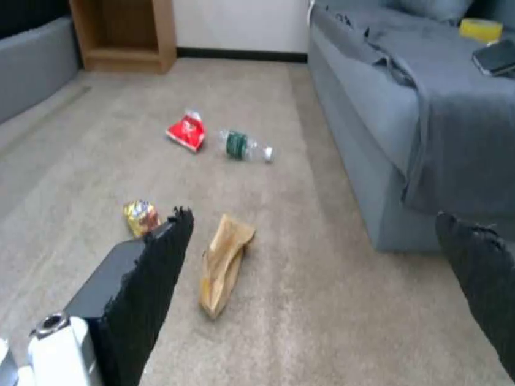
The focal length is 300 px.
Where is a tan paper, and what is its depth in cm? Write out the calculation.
Pixel: (224, 264)
Edges: (202, 259), (238, 273)
Size in the image = sqrt((238 - 202)^2 + (273 - 259)^2) = 39 px
Actual size: about 8.1 cm
Distance from the camera = focal length * actual size / size in the image = 300 * 8.1 / 39 = 62.3 cm
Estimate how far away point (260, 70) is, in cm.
173.1
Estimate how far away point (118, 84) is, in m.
1.422
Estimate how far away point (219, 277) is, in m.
0.576
